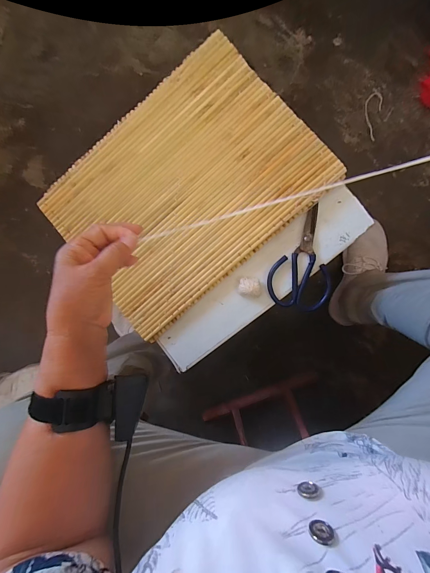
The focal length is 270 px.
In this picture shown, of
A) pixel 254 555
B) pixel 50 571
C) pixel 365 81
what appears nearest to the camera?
pixel 254 555

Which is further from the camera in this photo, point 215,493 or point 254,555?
point 215,493

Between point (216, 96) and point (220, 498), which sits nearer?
point (220, 498)

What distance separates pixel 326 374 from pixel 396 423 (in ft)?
1.349

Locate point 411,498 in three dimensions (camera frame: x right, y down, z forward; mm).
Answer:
(127, 137, 173)

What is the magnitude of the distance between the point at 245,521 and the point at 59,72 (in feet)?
3.490

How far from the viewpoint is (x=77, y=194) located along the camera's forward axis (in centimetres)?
49.3

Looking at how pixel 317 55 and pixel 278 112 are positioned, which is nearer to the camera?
pixel 278 112

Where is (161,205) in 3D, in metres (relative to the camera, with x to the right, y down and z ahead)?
(-0.096, -0.146, 0.480)

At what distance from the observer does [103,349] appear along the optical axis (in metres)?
0.281

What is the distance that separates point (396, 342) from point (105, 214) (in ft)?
2.396

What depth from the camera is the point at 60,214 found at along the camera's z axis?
1.645ft

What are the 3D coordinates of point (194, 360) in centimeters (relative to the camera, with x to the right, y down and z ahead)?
(-3.8, 13.8, 50.2)

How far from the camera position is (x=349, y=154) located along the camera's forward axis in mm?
693

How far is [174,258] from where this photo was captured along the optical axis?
1.577 feet

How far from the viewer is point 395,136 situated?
683 mm

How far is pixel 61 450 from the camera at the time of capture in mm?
242

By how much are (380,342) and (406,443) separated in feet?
1.370

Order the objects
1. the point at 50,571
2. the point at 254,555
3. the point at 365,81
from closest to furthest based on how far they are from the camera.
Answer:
the point at 254,555 < the point at 50,571 < the point at 365,81

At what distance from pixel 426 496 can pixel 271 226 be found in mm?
371

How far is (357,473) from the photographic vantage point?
0.647 feet

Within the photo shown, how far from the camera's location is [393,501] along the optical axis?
0.572ft

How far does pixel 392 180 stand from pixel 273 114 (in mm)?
429
